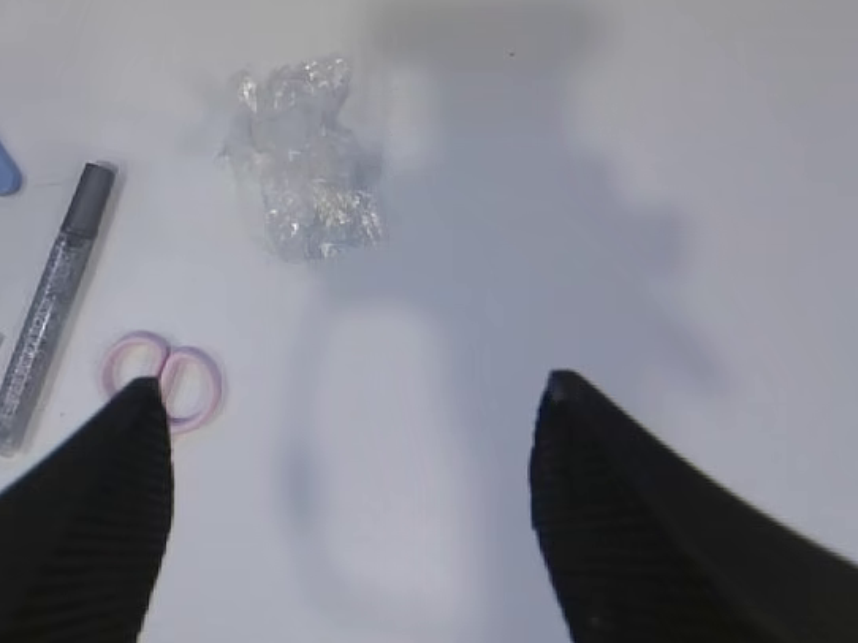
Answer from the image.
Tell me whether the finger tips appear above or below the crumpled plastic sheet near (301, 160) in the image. Below.
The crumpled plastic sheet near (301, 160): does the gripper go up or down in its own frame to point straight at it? Down.
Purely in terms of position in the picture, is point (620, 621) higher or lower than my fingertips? Lower.
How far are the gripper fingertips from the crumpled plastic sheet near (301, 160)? 23.3cm.
